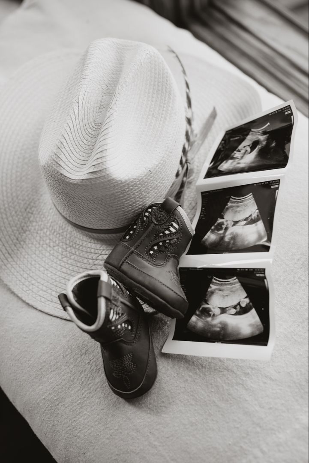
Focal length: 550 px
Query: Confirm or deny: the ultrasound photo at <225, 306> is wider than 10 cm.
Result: no
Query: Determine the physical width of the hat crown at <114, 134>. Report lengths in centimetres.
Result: roughly 19.3 cm
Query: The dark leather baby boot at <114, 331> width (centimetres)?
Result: roughly 5.3 cm
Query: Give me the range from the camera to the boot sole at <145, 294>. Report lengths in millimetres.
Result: That's 533 mm.
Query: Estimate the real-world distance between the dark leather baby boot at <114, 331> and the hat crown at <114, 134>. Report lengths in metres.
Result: That's roughly 0.187 m.
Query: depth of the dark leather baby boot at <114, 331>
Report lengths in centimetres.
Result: It's about 50.6 cm away.
